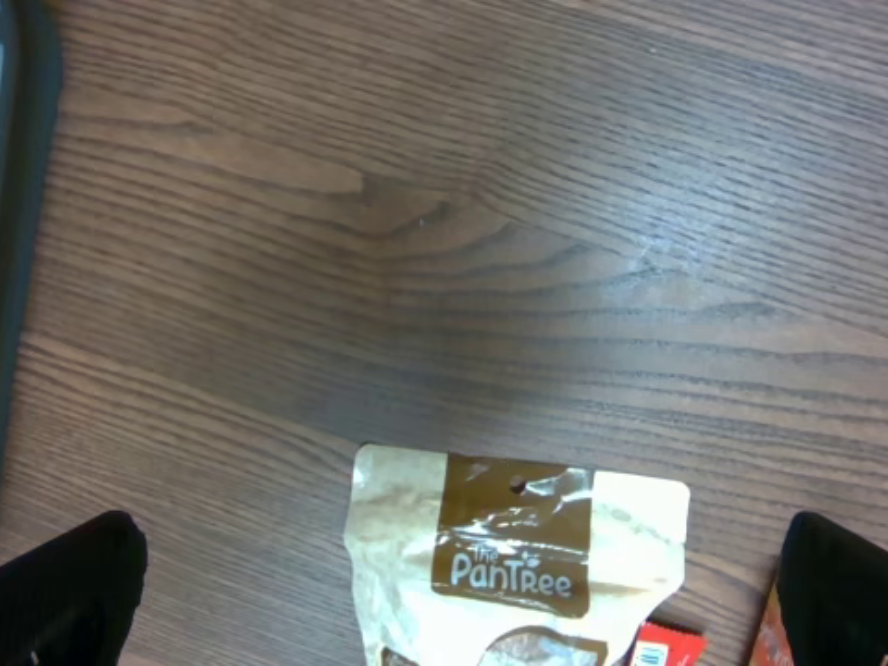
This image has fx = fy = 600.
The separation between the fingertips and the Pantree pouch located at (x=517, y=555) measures 19 centimeters.
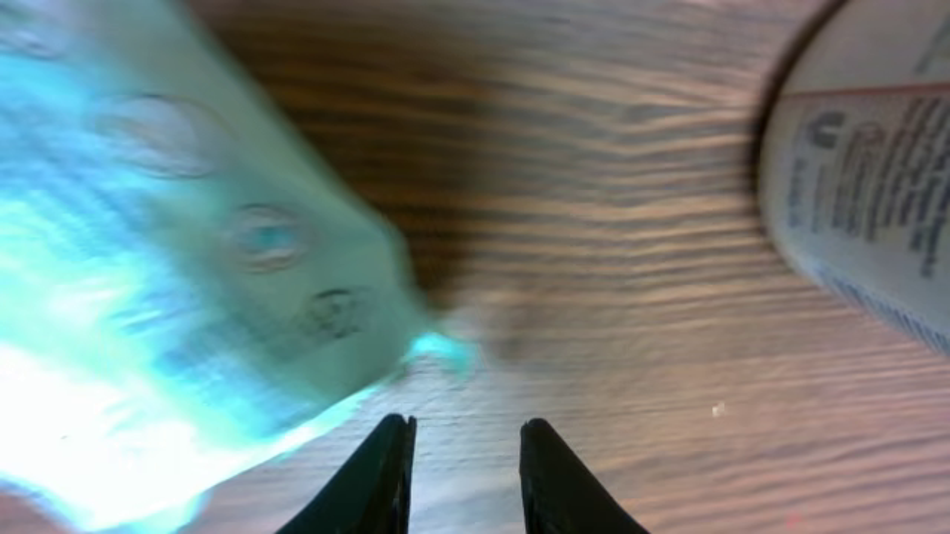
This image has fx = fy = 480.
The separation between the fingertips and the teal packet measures 5 centimeters.
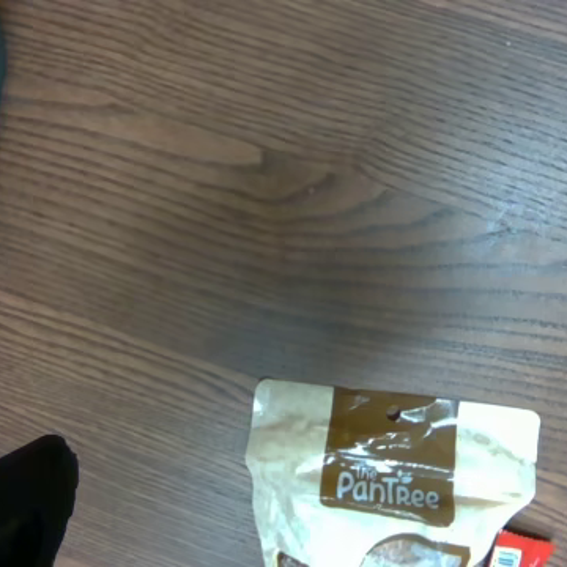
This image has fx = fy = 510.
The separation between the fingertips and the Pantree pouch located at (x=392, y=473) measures 19 centimeters.
